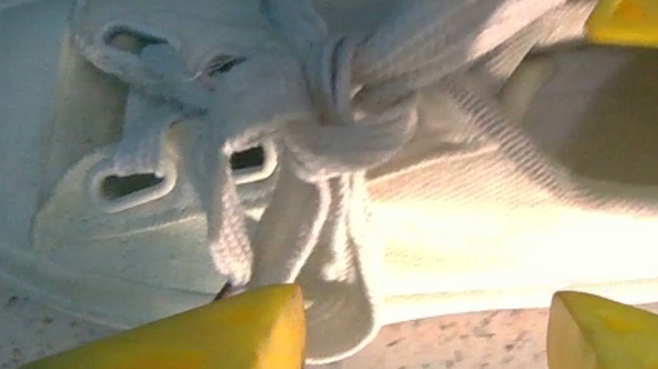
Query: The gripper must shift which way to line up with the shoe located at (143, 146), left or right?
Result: Left
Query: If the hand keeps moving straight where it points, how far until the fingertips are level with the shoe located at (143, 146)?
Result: 5.3 cm
